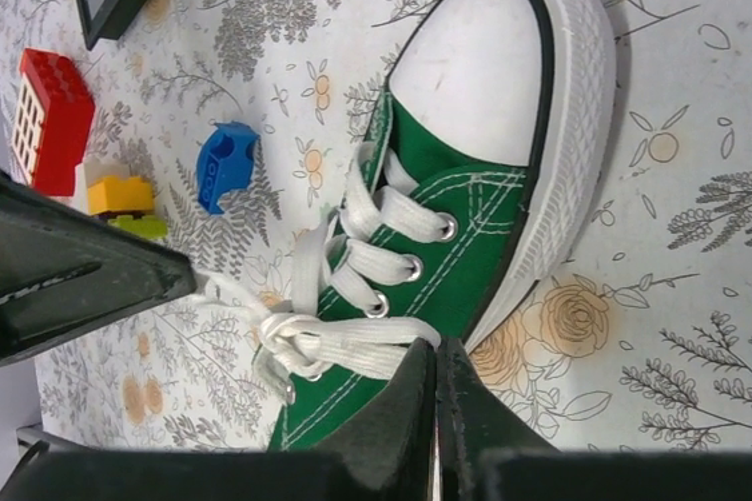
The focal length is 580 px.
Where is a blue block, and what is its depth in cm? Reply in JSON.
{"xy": [225, 163], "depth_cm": 30.9}
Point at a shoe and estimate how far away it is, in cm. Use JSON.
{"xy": [449, 230], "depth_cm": 18.0}
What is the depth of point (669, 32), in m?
0.18
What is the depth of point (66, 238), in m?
0.22
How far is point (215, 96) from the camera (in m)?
0.34
